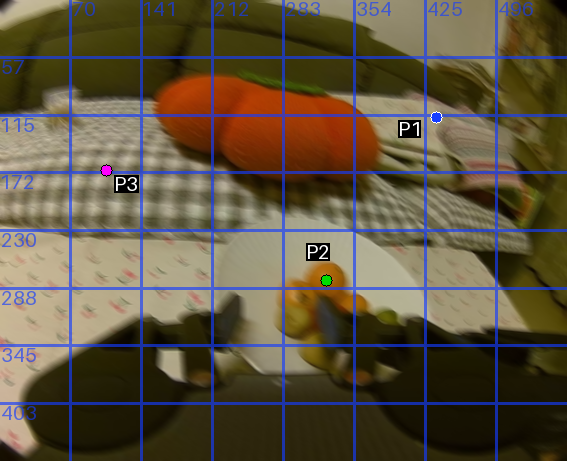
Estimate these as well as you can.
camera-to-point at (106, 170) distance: 0.255 m
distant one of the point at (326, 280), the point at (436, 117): the point at (436, 117)
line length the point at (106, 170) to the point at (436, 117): 0.693 m
